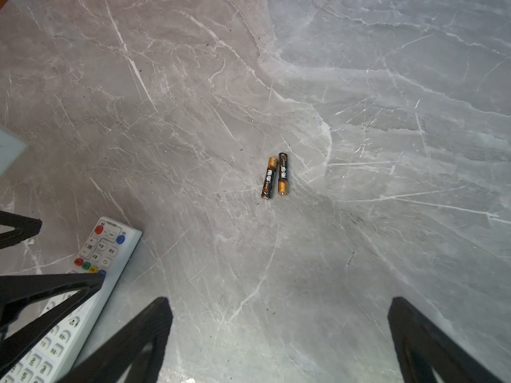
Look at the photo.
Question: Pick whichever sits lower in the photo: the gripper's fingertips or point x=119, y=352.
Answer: point x=119, y=352

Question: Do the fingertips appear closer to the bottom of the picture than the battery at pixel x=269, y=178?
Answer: yes

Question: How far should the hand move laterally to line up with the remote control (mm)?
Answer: left by 179 mm

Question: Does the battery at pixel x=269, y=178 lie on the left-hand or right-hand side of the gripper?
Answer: left

